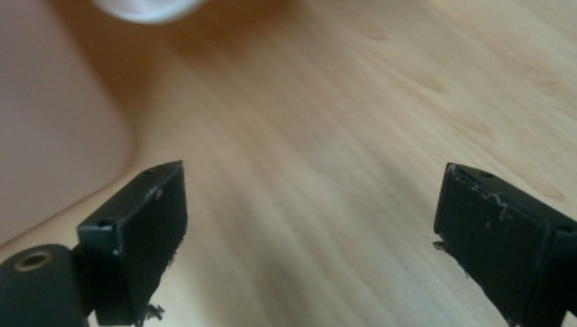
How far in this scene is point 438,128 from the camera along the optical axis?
0.607 feet

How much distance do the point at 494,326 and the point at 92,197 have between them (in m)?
0.196

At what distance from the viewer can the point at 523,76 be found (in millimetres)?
207

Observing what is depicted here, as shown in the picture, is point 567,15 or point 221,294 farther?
point 567,15

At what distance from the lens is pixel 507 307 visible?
0.238 ft

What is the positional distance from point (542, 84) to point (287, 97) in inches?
6.46

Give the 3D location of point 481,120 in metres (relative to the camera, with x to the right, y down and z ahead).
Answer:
(0.113, -0.025, 0.190)

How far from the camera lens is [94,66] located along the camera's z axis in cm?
17.9

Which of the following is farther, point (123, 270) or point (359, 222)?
point (359, 222)

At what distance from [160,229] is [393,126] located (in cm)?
14.4

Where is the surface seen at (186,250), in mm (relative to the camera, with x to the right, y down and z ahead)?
(-47, 40, 144)

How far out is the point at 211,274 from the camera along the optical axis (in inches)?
5.56

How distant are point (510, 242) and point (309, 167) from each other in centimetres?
10.4

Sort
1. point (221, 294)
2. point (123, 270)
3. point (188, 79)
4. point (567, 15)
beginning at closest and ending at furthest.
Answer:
point (123, 270) < point (221, 294) < point (188, 79) < point (567, 15)

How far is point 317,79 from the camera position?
190 mm

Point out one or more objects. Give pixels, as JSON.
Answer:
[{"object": "box", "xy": [35, 128]}]

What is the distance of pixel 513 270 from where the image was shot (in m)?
0.071

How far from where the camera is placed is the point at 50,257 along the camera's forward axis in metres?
0.059
